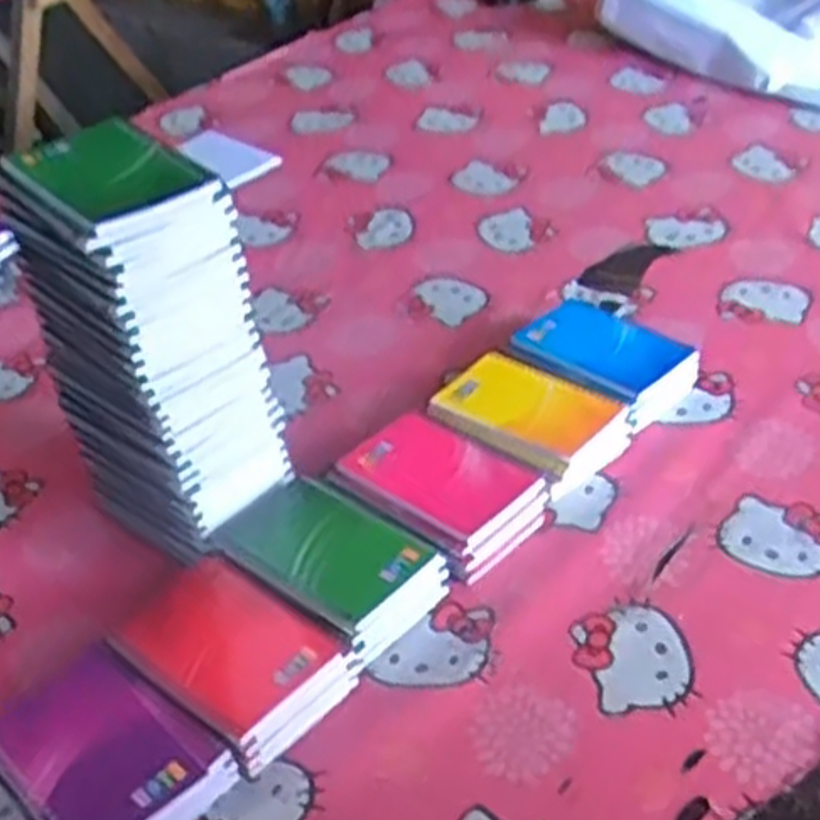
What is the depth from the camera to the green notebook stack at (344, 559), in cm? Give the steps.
Edges: (257, 498), (419, 621)
Real span across the view ≈ 13.7 cm
Apparent span = √((419 - 257)² + (621 - 498)²) = 203 px
Focal length ≈ 1120 px
Depth = focal length · real span / apparent span = 1120 · 13.7 / 203 = 75.6 cm
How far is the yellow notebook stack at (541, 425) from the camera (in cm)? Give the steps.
Edges: (465, 369), (607, 464)
Real span across the view ≈ 13.1 cm
Apparent span = √((607 - 465)² + (464 - 369)²) = 171 px
Depth = focal length · real span / apparent span = 1120 · 13.1 / 171 = 85.8 cm
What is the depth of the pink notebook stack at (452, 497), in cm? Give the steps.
Edges: (376, 432), (521, 544)
Real span across the view ≈ 13.2 cm
Apparent span = √((521 - 376)² + (544 - 432)²) = 183 px
Depth = focal length · real span / apparent span = 1120 · 13.2 / 183 = 80.8 cm
